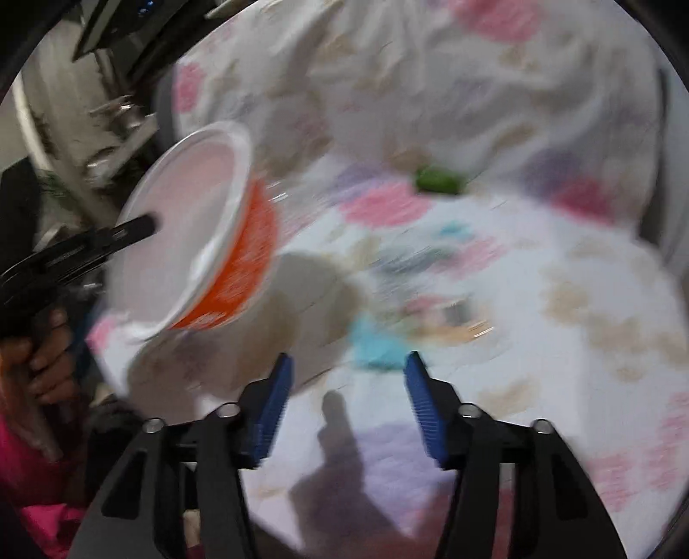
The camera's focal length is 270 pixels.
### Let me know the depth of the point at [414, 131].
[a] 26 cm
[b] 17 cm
[a]

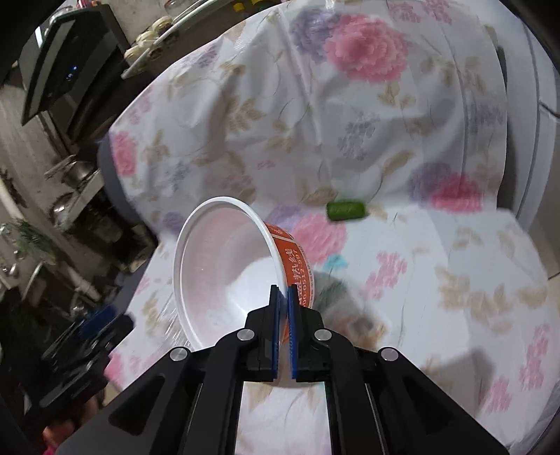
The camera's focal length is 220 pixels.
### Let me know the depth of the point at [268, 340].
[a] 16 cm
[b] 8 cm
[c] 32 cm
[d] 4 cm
[b]

